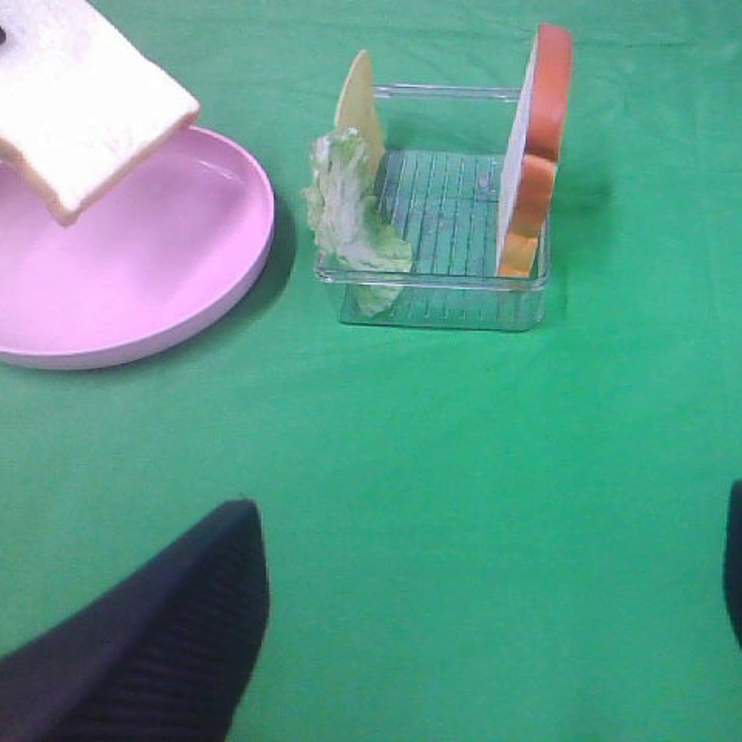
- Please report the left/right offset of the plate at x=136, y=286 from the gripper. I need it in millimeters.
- Probably 202 mm to the left.
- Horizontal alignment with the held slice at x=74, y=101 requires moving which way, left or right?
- Going by the photo, left.
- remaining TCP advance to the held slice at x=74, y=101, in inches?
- It's 12.3 in.
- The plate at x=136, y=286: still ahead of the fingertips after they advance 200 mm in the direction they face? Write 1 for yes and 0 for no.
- 1
